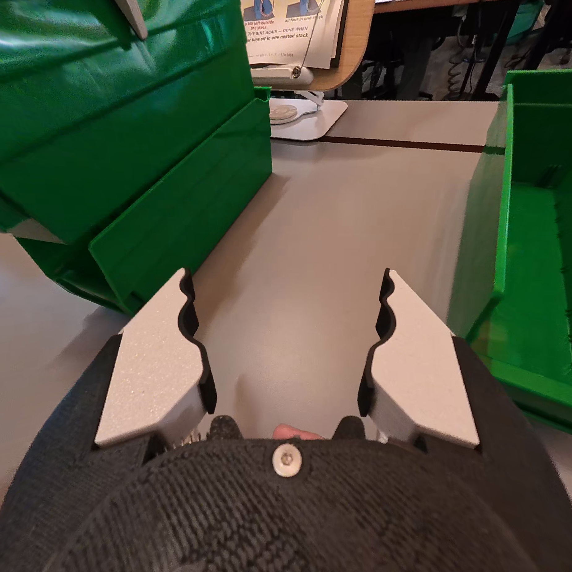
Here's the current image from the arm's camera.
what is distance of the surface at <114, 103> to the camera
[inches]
6.3 inches
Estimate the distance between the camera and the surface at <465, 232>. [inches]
9.8 inches
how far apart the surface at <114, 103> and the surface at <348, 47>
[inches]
11.3 inches
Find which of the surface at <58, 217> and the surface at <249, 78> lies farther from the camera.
The surface at <249, 78>
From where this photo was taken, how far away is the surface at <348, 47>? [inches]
11.9 inches
